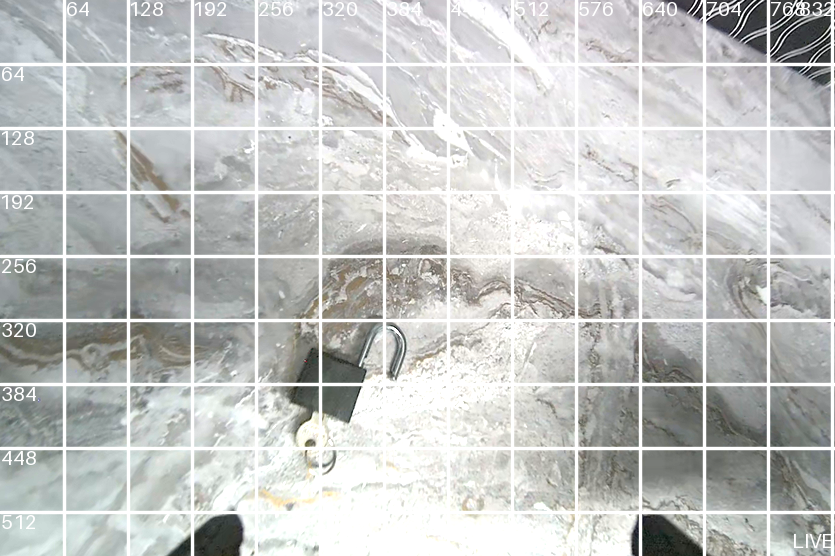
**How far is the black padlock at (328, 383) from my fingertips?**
13.2 cm.

